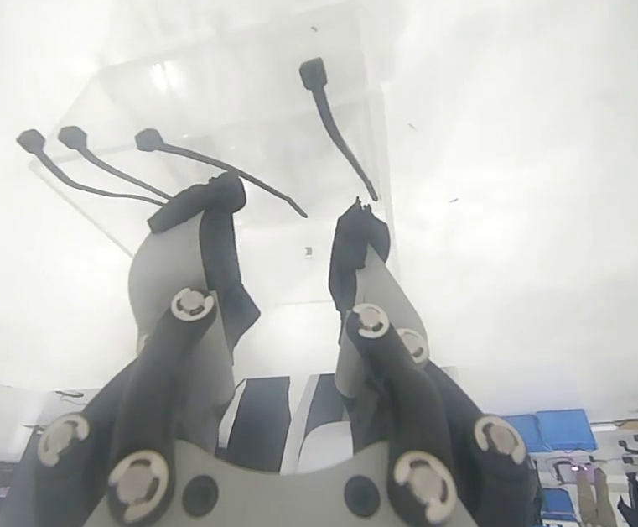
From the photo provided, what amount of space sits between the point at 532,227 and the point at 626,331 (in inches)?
6.07

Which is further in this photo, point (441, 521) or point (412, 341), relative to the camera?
point (412, 341)

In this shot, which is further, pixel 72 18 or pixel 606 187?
pixel 606 187

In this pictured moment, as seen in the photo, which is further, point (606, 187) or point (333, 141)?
point (606, 187)

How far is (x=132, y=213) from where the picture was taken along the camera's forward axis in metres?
0.174

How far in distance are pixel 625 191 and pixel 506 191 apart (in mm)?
46

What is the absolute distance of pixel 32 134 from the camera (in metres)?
0.083

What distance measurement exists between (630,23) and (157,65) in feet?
0.454

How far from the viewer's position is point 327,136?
0.136 metres

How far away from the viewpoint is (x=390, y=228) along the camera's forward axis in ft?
0.595

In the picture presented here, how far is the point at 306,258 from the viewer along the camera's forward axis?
0.676ft

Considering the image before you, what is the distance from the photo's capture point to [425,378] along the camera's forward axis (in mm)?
81

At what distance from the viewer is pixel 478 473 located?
0.071 metres

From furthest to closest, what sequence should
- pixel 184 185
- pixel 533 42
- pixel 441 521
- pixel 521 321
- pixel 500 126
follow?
pixel 521 321 → pixel 184 185 → pixel 500 126 → pixel 533 42 → pixel 441 521

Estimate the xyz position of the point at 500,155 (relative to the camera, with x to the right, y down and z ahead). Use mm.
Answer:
(68, -42, 145)

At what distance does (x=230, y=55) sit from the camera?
0.109m

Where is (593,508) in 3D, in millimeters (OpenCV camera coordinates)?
(2930, 2599, 4610)

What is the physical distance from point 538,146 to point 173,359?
14.2 cm

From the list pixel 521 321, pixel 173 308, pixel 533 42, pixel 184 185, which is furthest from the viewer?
pixel 521 321

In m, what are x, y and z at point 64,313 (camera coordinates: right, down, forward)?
(-0.195, 0.037, 0.273)

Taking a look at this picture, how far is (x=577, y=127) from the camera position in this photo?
0.442 ft

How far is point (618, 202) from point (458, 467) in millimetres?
151

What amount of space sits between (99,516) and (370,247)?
0.087 meters
